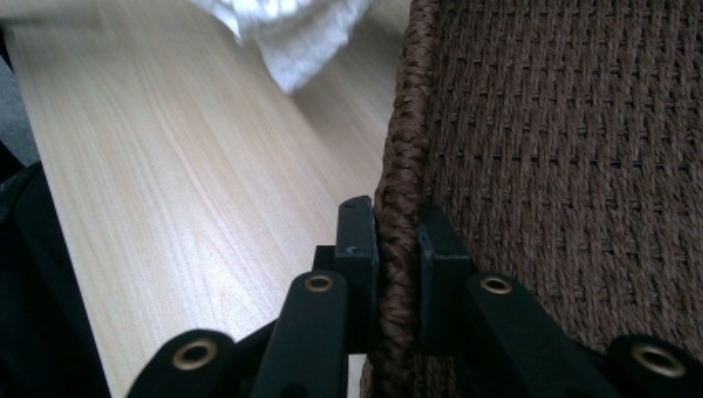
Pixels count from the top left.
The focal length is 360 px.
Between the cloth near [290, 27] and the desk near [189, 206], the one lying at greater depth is the desk.
